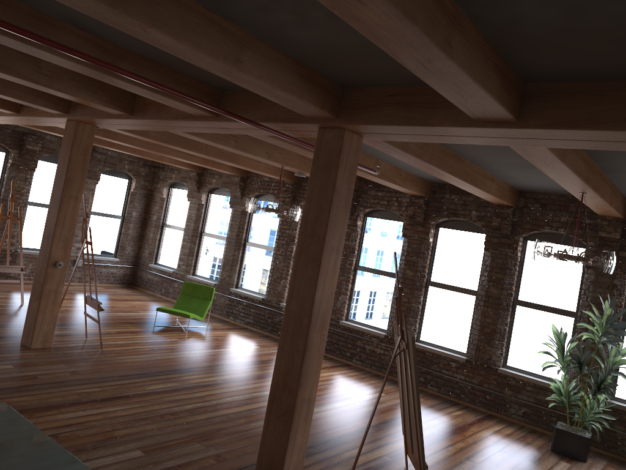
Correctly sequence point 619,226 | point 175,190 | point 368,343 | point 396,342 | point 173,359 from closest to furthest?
point 396,342
point 619,226
point 173,359
point 368,343
point 175,190

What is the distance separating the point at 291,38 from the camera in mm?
3552

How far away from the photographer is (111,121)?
6736 millimetres

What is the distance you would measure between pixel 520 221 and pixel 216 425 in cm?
531

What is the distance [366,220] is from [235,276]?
11.2ft

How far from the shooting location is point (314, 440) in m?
5.77

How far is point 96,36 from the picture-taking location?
4.29m

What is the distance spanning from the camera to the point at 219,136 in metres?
7.32

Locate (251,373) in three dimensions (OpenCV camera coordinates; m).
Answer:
(-0.90, 2.39, 7.94)

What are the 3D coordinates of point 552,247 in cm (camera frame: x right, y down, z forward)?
(247, 39, 559)

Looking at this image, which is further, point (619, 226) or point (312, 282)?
point (619, 226)

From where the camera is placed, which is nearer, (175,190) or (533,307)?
(533,307)

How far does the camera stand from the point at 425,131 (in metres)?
4.14

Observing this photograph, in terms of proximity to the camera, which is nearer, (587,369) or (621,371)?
(587,369)

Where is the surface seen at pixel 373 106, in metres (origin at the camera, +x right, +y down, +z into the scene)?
(0.48, -0.81, 4.26)

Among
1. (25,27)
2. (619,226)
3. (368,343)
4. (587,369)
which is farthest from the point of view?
(368,343)

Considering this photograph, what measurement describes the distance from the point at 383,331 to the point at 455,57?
745cm

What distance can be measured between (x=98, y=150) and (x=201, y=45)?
408 inches

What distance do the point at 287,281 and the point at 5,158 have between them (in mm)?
6426

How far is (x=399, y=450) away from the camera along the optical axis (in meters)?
5.94

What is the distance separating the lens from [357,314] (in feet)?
32.7

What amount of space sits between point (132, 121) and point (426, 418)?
5.39m

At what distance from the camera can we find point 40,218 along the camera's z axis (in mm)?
11992
